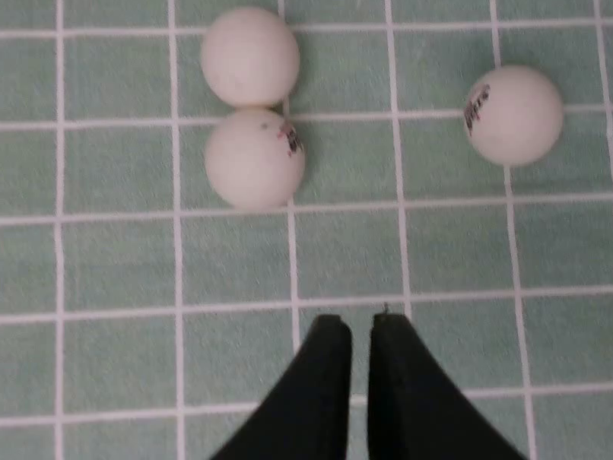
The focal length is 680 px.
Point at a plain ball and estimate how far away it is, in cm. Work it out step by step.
Position in the image: (255, 149)
Edges: (204, 159), (304, 159)
Span in pixels = 304 - 204 = 100 px
Real span ≈ 3.9 cm
Distance = focal length * real span / span in pixels = 680 * 3.9 / 100 = 26.5 cm
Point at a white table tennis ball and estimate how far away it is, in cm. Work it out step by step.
Position in the image: (512, 112)
Edges: (464, 115), (563, 115)
Span in pixels = 563 - 464 = 99 px
Real span ≈ 3.9 cm
Distance = focal length * real span / span in pixels = 680 * 3.9 / 99 = 26.8 cm
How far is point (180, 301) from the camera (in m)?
0.284
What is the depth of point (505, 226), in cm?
29.7
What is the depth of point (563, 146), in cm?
30.4
